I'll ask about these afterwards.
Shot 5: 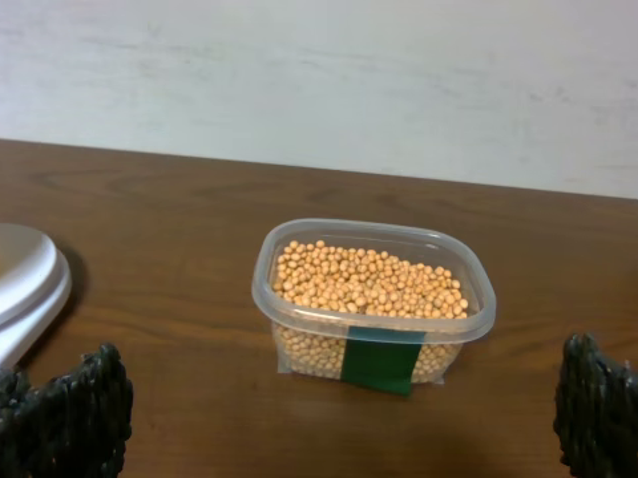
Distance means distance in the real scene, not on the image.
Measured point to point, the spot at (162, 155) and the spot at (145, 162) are 3 cm apart.
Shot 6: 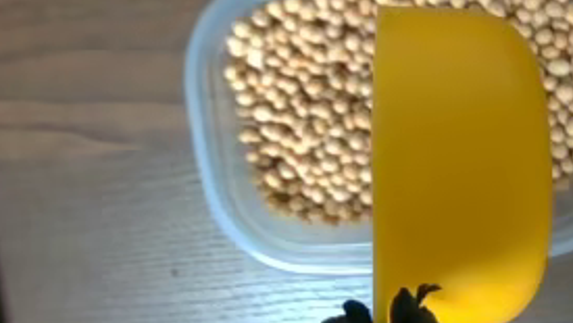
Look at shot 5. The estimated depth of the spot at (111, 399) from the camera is 9 cm.
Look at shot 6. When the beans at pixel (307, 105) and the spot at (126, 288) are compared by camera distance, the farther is the spot at (126, 288).
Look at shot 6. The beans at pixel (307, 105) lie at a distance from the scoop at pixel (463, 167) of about 16 cm.
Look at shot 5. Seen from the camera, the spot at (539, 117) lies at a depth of 58 cm.
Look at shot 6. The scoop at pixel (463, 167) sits 11 cm from the camera.
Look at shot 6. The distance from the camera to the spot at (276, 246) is 26 cm.
